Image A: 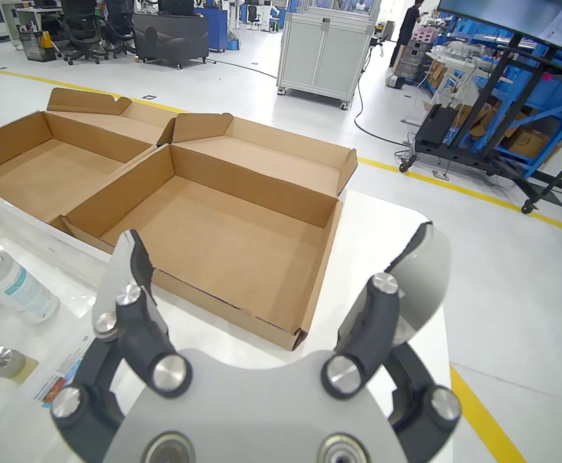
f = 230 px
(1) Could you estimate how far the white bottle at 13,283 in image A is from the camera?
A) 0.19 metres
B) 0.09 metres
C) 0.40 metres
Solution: A)
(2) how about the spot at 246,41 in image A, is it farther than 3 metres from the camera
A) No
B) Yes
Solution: B)
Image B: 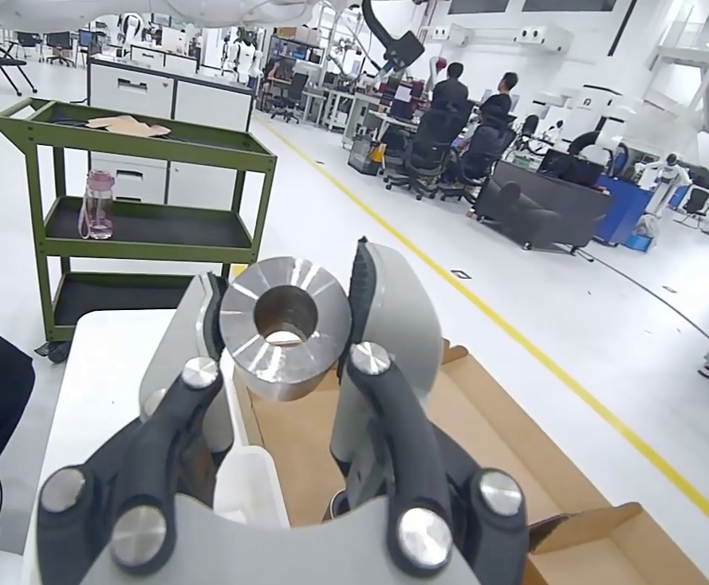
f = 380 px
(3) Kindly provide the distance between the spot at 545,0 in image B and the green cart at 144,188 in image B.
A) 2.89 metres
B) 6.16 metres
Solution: B)
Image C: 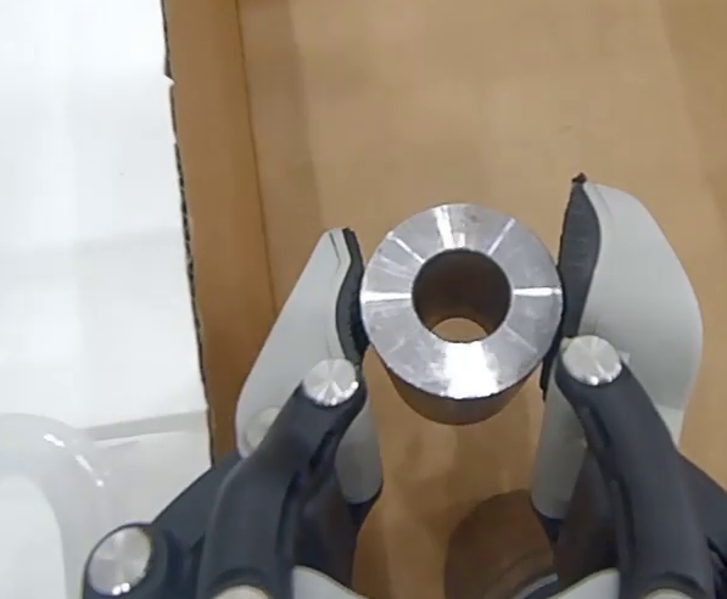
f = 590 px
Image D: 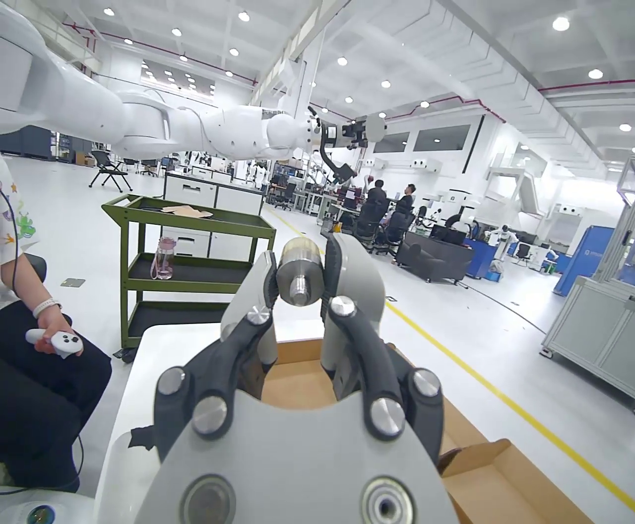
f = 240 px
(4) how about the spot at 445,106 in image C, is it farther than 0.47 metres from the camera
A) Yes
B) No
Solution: B)
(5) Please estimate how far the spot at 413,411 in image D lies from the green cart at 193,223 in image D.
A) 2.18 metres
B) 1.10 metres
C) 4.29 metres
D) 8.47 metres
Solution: B)
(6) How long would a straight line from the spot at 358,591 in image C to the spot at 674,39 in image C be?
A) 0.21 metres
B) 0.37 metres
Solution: A)
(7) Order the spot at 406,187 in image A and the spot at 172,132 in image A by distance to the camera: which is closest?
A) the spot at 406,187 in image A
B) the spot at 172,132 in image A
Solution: B)
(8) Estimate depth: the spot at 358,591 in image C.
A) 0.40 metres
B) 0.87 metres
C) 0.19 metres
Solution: C)
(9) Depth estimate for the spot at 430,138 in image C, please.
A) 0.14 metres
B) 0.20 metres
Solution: B)
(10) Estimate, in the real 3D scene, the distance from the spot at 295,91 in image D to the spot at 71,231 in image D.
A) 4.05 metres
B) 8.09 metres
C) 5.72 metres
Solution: A)
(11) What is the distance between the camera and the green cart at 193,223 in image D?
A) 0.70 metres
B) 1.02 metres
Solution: B)
